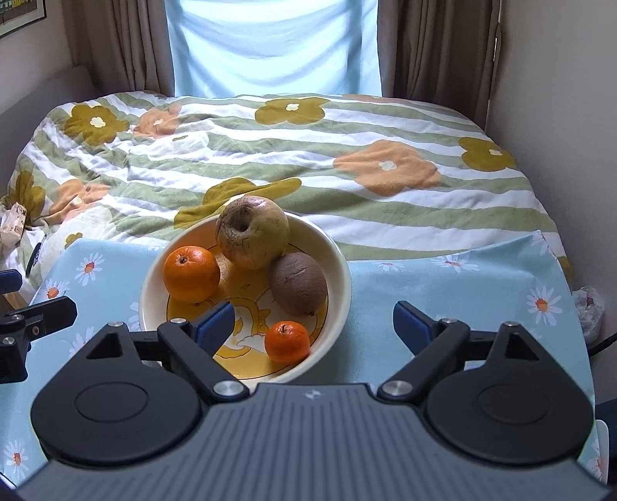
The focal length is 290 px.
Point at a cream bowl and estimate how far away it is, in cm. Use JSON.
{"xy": [341, 266], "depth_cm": 25.6}
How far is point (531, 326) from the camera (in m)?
0.229
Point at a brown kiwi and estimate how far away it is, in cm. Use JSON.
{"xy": [298, 284], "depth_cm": 23.8}
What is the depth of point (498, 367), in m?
0.056
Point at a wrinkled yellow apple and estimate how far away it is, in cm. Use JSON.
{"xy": [253, 231], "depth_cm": 25.0}
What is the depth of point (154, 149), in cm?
87.5
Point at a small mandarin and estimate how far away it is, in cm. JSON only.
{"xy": [287, 342], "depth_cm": 20.7}
